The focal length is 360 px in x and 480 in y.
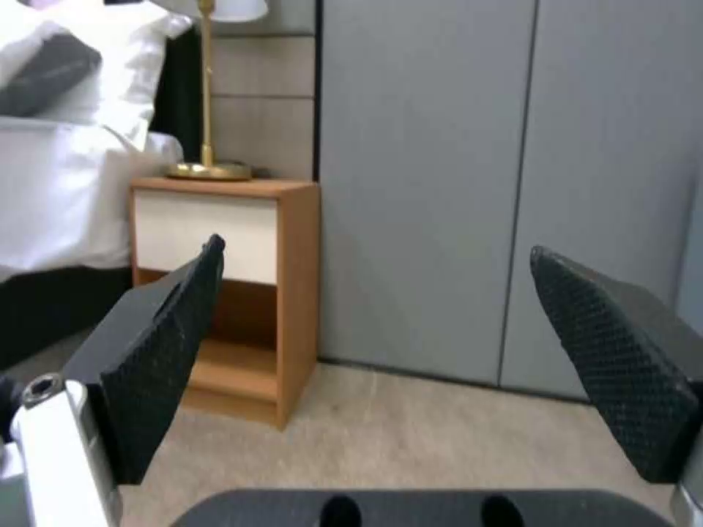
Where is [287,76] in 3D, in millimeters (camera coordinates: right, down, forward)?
(-183, -400, 1005)

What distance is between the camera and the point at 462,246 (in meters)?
0.988

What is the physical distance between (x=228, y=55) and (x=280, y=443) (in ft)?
2.672

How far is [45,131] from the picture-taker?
26.36 inches

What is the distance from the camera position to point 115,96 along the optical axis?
2.819ft

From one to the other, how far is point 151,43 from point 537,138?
102.9 centimetres

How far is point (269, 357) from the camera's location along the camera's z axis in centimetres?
96.7

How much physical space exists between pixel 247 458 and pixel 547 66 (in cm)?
98.1

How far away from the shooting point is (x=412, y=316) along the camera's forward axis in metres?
1.045

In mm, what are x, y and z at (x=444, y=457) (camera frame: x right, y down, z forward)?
(201, 315, 772)

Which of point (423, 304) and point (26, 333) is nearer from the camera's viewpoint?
point (26, 333)

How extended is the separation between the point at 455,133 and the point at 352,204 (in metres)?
0.314

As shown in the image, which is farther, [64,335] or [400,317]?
[400,317]

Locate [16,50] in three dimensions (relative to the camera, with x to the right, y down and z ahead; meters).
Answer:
(-0.590, -0.283, 0.623)

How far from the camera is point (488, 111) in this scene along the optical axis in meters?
0.924

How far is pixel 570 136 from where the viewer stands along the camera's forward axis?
0.896 m

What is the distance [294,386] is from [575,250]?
782 mm

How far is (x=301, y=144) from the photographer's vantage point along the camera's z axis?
1.029 meters

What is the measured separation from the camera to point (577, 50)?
86.3 cm

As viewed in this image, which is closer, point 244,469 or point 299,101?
point 244,469

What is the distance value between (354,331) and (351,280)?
12.0cm
